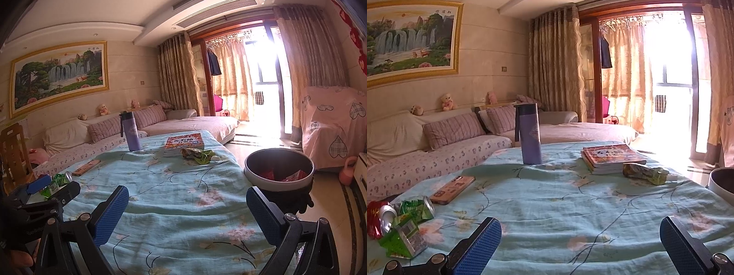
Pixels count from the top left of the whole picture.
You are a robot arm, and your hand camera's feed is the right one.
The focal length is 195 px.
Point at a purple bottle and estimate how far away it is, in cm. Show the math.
Location: (528, 138)
Edges: (515, 135), (539, 132)
Span in pixels = sqrt((539 - 515)**2 + (135 - 132)**2) = 24 px
Physical span ~ 7.3 cm
Distance = focal length * physical span / span in pixels = 195 * 7.3 / 24 = 59.3 cm
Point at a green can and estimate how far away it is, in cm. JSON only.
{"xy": [417, 207], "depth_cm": 29.0}
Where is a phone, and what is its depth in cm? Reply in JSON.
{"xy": [453, 189], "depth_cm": 43.0}
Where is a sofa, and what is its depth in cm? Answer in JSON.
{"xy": [429, 154], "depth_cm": 137.8}
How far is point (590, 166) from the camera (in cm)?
53.7
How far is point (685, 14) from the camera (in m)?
1.65
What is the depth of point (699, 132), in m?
2.05
